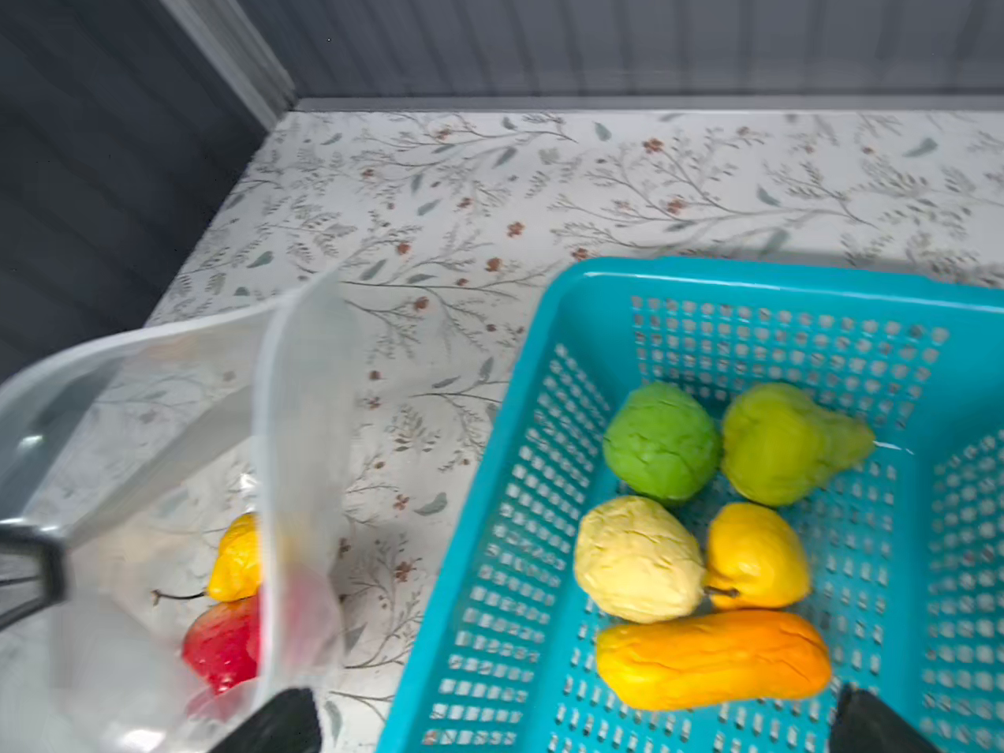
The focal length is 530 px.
### Give me the width of the green crinkled toy fruit at [663, 434], please. I need it in mm. Leave out the unit.
65

### i need the depth for the green crinkled toy fruit at [663, 434]
I need it in mm. Leave out the unit.
303

